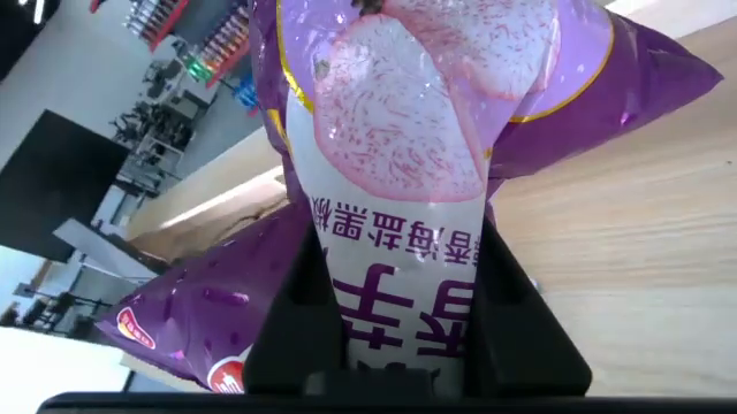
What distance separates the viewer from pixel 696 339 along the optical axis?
1.041 ft

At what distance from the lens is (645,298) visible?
353 millimetres

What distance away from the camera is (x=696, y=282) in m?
0.333

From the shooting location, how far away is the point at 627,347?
13.62 inches

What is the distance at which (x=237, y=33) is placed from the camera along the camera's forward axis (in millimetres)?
2748

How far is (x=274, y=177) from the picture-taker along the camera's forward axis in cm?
66.6

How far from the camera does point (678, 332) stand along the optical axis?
0.327 m

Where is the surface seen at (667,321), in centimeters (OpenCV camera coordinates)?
(26.8, 10.3, 33.5)

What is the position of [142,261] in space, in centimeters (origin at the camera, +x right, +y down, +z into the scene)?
(-60.9, 14.9, 101.3)

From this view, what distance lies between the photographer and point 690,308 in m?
0.328

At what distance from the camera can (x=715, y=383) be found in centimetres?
29.9
